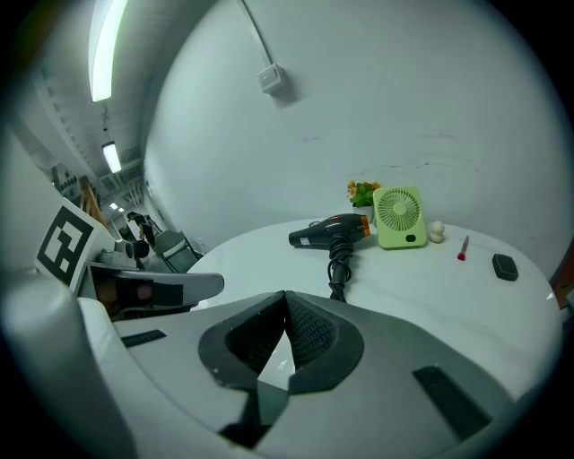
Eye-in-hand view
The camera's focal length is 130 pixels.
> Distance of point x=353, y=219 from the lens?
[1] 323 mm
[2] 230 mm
1
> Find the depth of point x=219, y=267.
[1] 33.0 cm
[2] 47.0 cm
2
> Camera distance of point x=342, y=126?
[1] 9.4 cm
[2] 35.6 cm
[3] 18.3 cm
2
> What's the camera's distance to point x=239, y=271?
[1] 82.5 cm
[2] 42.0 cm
2
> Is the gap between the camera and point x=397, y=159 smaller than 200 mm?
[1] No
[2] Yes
1
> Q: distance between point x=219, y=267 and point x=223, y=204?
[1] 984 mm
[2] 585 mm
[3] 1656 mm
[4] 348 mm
2
